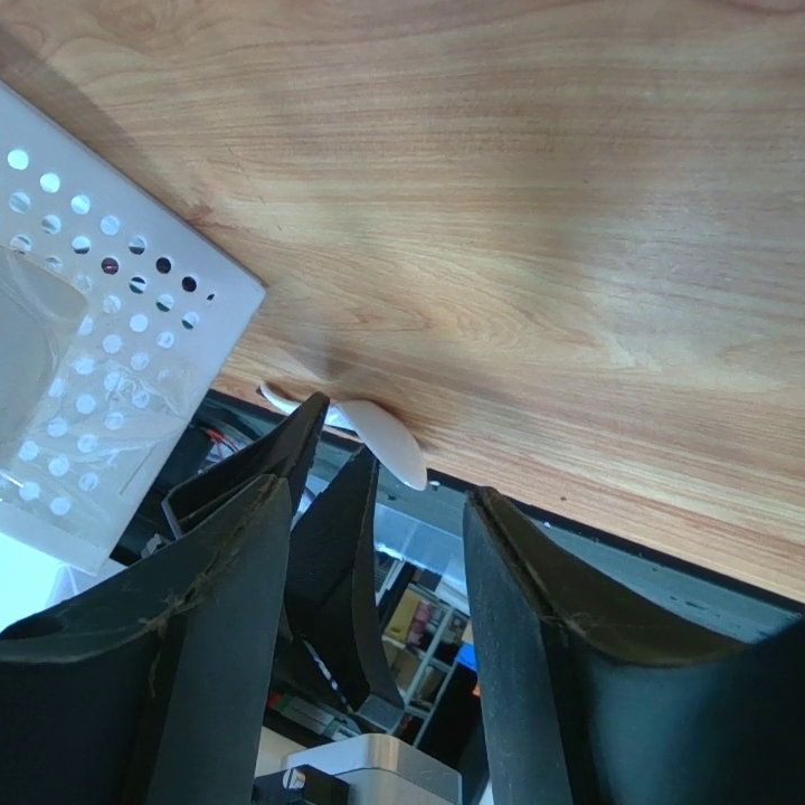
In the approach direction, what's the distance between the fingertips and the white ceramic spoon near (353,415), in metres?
0.107
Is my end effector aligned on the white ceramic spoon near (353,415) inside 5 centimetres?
Nope.
